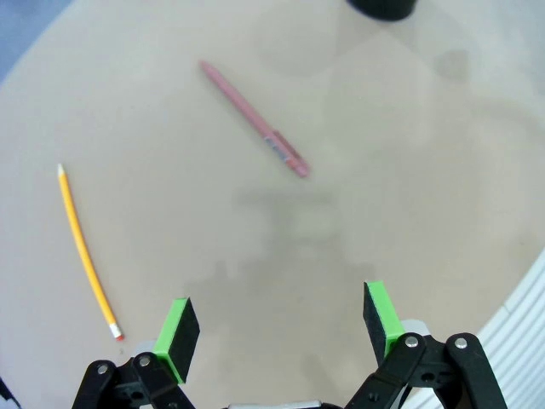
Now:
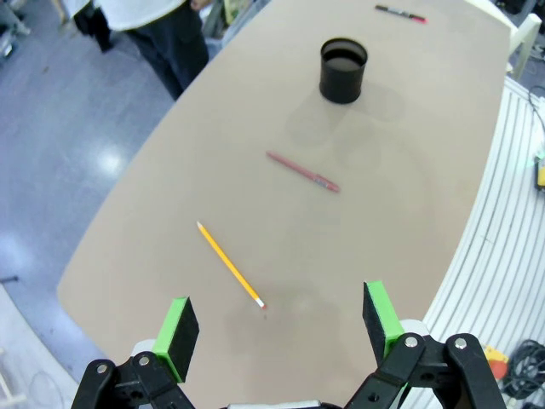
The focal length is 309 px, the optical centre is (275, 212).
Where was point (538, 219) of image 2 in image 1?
out of view
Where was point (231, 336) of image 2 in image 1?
[77, 354]
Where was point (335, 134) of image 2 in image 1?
[340, 64]
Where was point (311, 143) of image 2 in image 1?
[287, 68]
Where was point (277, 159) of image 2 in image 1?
[213, 82]
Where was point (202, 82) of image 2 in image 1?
out of view
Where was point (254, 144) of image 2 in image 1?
[186, 46]
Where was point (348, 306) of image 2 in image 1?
[256, 383]
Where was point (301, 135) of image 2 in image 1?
[275, 48]
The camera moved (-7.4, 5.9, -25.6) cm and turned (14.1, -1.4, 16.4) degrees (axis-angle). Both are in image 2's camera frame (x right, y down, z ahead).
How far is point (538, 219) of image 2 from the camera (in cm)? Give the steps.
Match in image 1: out of view, so can't triangulate
Depth by eye ~ 57.5 cm
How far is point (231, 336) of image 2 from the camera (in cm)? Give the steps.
Match in image 1: (77, 354)
Lens distortion: too large to triangulate
Depth by eye ~ 46.4 cm
